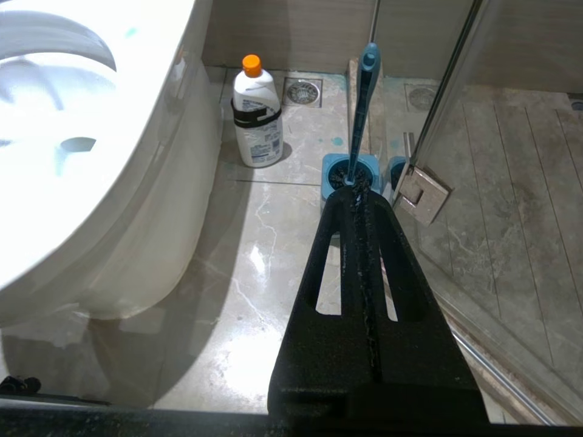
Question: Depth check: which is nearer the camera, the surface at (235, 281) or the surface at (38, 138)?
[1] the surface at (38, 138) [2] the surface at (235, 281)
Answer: 1

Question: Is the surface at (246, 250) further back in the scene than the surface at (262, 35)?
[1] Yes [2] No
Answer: 2

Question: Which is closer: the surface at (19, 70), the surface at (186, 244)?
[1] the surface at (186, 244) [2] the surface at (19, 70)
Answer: 2

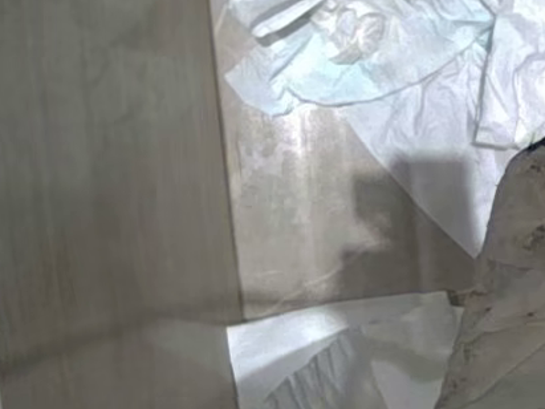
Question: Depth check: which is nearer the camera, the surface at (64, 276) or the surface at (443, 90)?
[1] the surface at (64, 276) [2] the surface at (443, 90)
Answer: 1

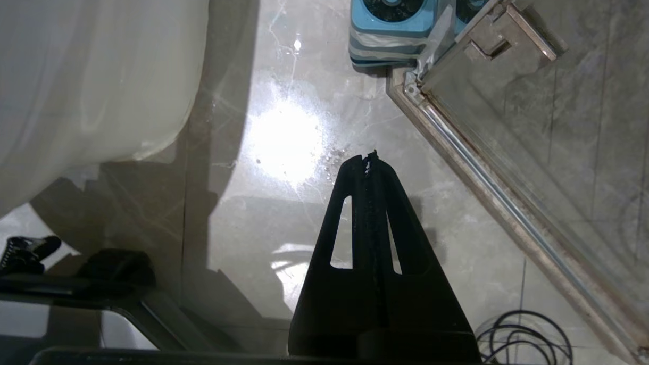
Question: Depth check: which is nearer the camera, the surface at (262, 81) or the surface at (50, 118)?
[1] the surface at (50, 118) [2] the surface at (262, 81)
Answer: 1

